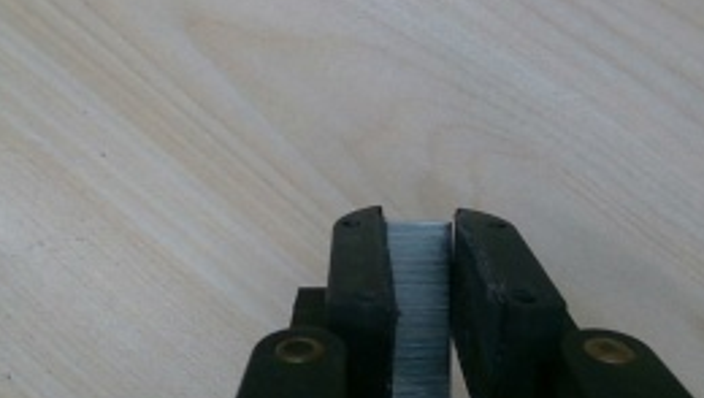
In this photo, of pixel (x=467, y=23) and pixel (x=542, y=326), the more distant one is pixel (x=467, y=23).
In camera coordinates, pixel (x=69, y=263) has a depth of 159 mm.
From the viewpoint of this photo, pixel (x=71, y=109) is 164 mm away.
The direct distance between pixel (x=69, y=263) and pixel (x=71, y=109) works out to 42 mm.
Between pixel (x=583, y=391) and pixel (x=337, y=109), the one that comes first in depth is pixel (x=583, y=391).
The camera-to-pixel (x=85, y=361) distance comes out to 155 mm.
